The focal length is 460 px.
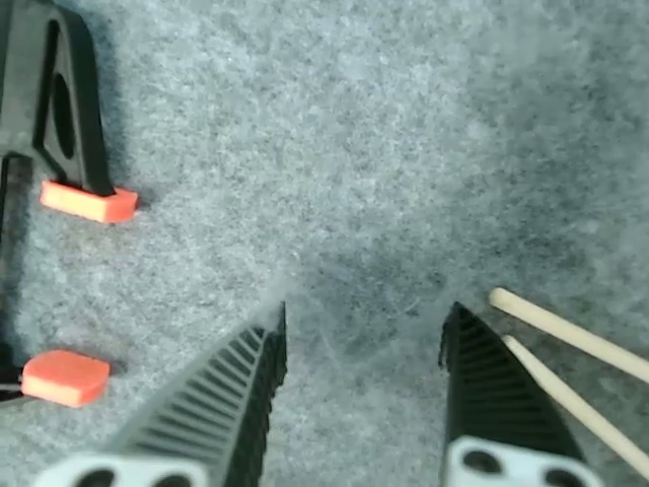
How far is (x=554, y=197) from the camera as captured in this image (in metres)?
0.13

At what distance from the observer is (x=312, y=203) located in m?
0.13

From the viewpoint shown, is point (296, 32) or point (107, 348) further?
point (107, 348)

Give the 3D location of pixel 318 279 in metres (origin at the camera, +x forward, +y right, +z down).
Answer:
(0.134, -0.001, 0.010)

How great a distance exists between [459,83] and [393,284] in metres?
0.06

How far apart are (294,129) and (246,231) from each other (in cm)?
3.2

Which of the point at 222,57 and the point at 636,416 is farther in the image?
the point at 636,416

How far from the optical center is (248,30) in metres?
0.12

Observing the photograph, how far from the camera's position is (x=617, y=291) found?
0.13 metres

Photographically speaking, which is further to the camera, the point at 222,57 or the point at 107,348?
the point at 107,348

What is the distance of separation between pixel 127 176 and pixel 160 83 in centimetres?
2.7

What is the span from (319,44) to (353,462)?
12.7 centimetres

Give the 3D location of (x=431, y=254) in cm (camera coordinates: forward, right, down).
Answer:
(13.2, 3.1, 0.2)

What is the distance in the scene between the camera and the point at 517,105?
4.77 inches

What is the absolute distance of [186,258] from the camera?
134mm

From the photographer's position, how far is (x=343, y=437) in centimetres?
14.8

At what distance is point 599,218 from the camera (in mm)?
129

